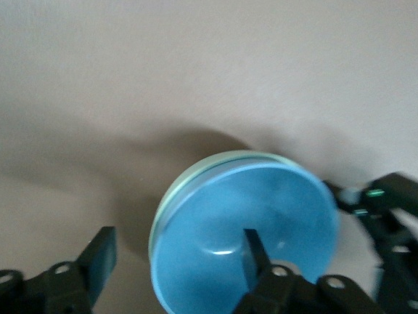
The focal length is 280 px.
- jaw tips to the green bowl at [174, 189] forward along the gripper's pointing direction (inches): 0.5
- the green bowl at [174, 189] vertical misalignment, end effector frame (inches; use signs: + is down): -1.3
